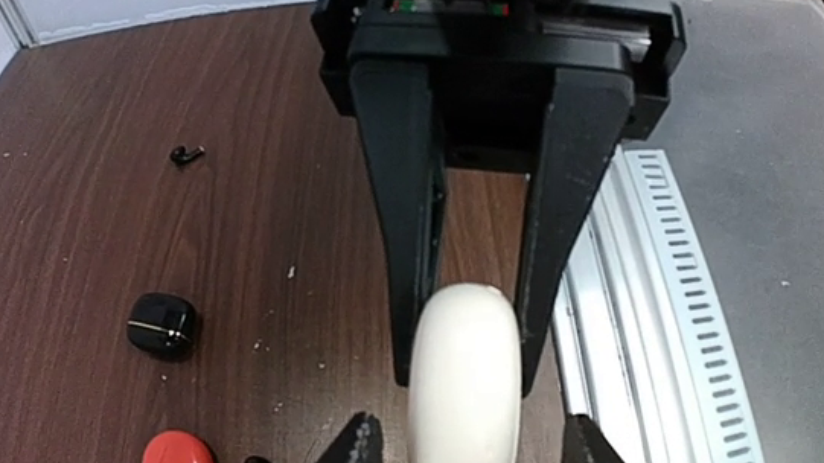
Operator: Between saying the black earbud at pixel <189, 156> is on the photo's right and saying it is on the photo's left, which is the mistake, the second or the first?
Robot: the first
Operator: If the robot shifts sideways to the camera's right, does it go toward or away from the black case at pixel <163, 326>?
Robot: away from
